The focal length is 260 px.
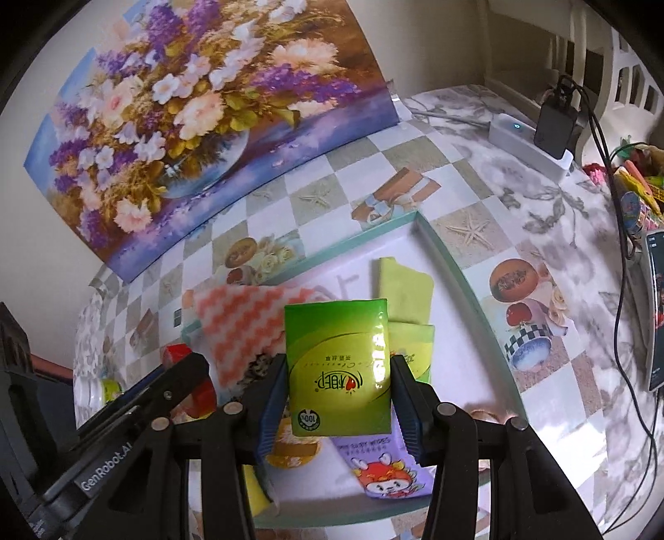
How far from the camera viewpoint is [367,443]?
0.147m

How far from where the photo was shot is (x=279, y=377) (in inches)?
3.81

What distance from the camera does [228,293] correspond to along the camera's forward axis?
199mm

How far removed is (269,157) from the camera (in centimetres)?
31.1

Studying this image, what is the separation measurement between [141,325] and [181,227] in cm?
18.5

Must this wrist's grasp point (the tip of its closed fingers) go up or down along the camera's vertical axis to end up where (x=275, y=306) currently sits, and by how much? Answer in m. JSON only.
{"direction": "up", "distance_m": 0.025}

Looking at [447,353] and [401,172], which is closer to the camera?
[447,353]

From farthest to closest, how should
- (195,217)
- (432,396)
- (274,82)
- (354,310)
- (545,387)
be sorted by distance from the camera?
(195,217) → (274,82) → (545,387) → (354,310) → (432,396)

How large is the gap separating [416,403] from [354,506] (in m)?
0.175

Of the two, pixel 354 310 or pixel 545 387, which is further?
pixel 545 387

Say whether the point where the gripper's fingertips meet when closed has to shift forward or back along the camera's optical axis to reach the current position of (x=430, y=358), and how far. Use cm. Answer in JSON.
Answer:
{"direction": "forward", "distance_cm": 3.7}

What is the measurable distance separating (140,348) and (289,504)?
1.116 feet

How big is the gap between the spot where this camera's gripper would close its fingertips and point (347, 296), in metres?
0.114

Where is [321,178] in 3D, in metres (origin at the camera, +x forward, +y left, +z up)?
(0.304, 0.019, 0.146)

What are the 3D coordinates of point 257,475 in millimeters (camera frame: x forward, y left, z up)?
(170, 68, -156)

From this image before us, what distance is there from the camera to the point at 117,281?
436 mm

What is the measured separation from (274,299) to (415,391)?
0.153 m

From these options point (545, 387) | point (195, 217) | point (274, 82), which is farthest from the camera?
point (195, 217)

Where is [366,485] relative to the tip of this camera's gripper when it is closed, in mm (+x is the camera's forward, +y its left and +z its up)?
(19, -21, -106)

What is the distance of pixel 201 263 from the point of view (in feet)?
1.083

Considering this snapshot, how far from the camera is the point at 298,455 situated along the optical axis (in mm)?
180

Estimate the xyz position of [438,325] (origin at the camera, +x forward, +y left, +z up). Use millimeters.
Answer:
(202, -86, -28)

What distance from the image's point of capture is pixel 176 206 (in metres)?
0.327

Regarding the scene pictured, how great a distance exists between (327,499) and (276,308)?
0.183m

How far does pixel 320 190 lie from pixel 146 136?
0.897ft

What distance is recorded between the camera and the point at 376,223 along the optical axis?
0.256m
